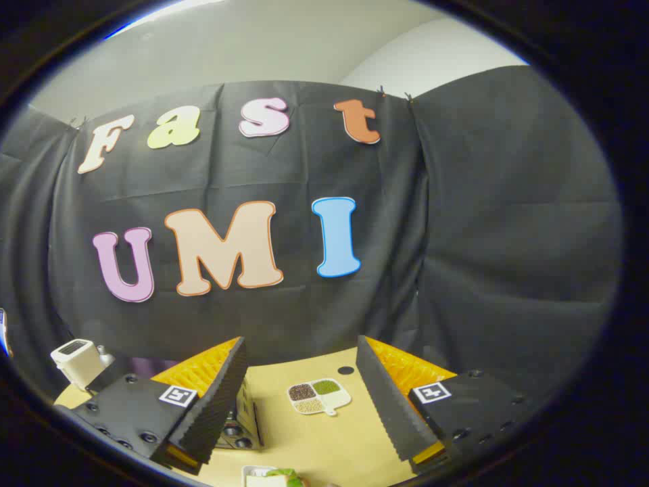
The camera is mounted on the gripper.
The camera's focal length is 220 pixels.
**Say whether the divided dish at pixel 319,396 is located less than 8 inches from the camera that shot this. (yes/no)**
no

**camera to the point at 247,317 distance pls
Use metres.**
0.697 metres

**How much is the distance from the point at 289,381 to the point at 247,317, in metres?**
0.293 metres

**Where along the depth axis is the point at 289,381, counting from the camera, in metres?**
0.571 metres

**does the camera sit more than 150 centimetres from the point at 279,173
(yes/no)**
no

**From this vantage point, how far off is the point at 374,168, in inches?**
34.4 inches

